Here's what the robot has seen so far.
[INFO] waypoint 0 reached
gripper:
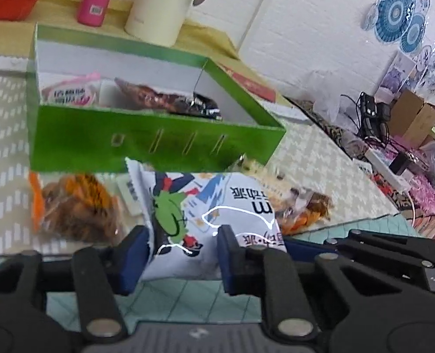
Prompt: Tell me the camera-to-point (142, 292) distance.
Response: 8.5 inches

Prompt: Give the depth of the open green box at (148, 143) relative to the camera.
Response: 11.5 inches

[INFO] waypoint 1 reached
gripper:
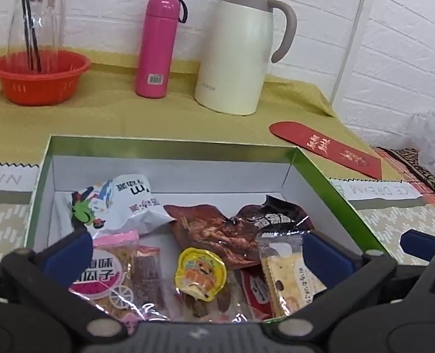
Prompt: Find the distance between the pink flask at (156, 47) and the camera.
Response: 22.0 inches

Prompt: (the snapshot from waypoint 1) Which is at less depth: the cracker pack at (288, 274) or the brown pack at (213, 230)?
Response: The cracker pack

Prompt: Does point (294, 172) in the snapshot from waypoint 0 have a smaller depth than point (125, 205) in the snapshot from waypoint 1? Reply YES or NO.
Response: NO

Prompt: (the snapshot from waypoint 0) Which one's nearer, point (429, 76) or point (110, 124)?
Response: Point (110, 124)

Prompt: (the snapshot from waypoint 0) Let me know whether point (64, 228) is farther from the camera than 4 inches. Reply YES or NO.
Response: YES

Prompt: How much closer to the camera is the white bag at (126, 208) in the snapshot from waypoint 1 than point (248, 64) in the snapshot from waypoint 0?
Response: 28.9 inches

